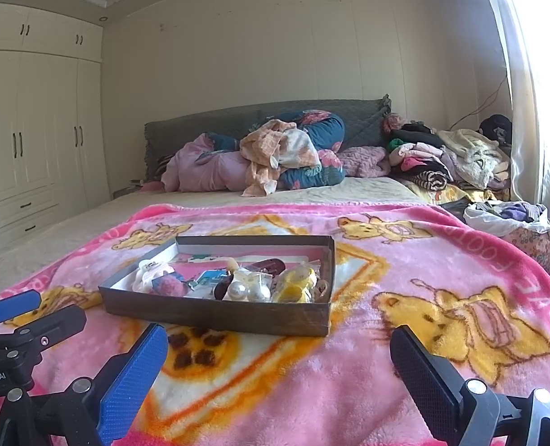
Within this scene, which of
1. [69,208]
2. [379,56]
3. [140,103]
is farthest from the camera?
[140,103]

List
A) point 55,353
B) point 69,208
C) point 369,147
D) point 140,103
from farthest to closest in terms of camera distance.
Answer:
point 140,103 → point 69,208 → point 369,147 → point 55,353

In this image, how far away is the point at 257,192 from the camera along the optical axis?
4.144 ft

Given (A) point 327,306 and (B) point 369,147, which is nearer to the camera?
(A) point 327,306

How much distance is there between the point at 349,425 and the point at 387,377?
0.187 ft

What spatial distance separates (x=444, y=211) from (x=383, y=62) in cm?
198.0

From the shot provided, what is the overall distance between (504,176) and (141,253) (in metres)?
1.903

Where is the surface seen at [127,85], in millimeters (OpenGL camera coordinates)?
(-1577, 1531, -2419)

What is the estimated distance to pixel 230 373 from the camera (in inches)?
8.76

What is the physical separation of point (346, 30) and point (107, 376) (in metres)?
2.724

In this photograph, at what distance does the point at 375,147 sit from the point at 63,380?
1.983 meters

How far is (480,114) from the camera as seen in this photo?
5.964 ft

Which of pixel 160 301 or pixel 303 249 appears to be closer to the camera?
pixel 160 301

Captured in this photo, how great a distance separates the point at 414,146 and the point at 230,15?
2.080 m

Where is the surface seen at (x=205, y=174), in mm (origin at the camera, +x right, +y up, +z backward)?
(-391, 280, -1509)

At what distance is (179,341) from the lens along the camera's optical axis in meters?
0.258

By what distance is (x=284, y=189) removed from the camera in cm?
135.5

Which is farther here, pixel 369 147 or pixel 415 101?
pixel 415 101

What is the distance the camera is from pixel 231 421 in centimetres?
16.9

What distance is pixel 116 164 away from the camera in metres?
2.675

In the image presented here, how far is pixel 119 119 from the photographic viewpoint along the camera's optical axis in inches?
99.70

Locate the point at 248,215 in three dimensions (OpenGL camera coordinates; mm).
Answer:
(-73, 20, -751)

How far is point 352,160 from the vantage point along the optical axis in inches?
67.35
